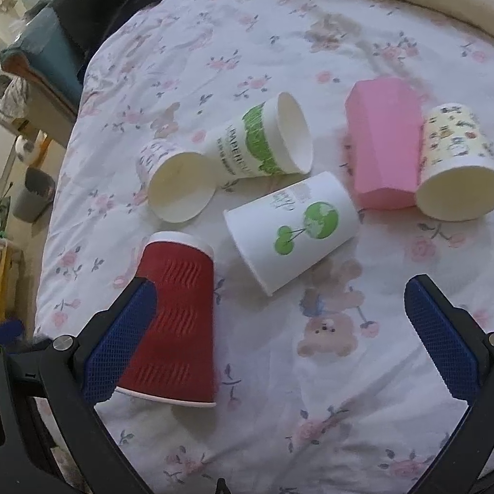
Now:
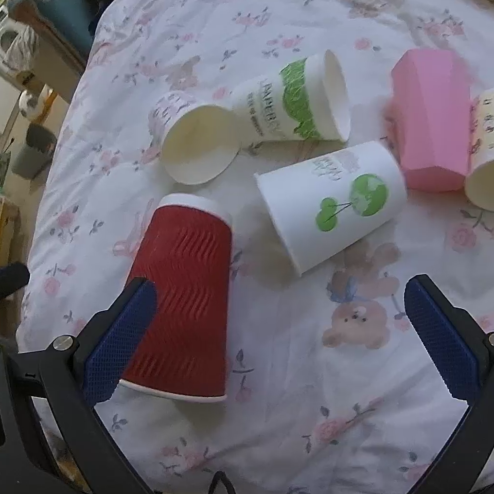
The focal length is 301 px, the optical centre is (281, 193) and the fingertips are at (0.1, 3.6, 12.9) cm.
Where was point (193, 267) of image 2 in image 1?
[179, 294]
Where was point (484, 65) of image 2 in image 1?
[438, 82]
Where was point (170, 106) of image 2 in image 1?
[152, 154]
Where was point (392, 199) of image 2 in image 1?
[343, 222]
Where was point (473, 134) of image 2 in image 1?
[421, 152]
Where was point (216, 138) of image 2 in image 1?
[195, 180]
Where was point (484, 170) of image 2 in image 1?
[429, 185]
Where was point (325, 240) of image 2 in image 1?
[287, 263]
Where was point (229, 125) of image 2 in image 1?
[205, 167]
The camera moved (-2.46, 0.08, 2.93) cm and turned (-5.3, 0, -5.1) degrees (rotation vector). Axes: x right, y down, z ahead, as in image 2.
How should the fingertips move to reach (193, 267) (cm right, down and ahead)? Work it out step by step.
In image 1: (179, 294)
Lens distortion: too large to triangulate
Depth ≈ 17.2 cm
Right of the camera ≈ -5.3 cm
Down from the camera ≈ 4.5 cm
From the fingertips = (right, down, depth) - fingertips = (-5.3, 4.5, 17.2) - (0.1, 3.6, 12.9) = (-5.4, 0.9, 4.3) cm
Between the fingers? no
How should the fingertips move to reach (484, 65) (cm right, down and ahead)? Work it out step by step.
In image 1: (438, 82)
Lens distortion: too large to triangulate
Depth ≈ 22.0 cm
Right of the camera ≈ 19.5 cm
Down from the camera ≈ -12.3 cm
From the fingertips = (right, down, depth) - fingertips = (19.5, -12.3, 22.0) - (0.1, 3.6, 12.9) = (19.4, -15.9, 9.1) cm
Between the fingers? no
